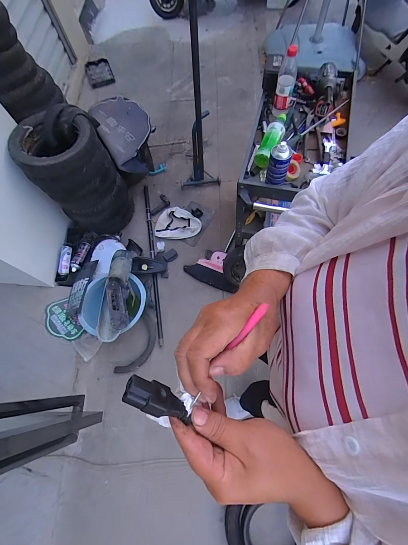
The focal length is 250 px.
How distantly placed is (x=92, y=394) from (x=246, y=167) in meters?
1.305

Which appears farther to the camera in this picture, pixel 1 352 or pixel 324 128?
pixel 1 352

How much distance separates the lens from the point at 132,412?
1.287 m

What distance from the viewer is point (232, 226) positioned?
159.0cm

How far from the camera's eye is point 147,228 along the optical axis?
168.7 cm

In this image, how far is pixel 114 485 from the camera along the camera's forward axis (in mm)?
1184

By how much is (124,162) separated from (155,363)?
1206 millimetres

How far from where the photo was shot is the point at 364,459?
184 millimetres

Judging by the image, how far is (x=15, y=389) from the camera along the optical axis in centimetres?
127.6

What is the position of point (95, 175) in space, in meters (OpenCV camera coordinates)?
(-0.552, -0.494, 1.311)

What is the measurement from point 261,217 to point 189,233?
0.583m

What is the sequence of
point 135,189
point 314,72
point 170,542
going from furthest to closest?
point 135,189 → point 170,542 → point 314,72

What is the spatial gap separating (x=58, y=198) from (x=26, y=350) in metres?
0.829

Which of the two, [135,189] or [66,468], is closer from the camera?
[66,468]

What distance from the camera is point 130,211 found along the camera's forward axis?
67.16 inches

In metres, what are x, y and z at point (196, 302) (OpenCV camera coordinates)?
(-0.043, 0.174, 1.479)

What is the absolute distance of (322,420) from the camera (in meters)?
0.218

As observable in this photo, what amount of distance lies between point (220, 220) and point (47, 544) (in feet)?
5.791

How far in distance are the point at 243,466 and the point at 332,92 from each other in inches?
49.86

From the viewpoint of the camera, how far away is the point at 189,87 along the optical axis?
242.4cm

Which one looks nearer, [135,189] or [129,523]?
[129,523]

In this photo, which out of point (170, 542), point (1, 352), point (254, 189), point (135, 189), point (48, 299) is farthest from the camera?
point (135, 189)

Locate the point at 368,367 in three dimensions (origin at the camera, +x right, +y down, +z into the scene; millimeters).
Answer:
(132, 76, 199)
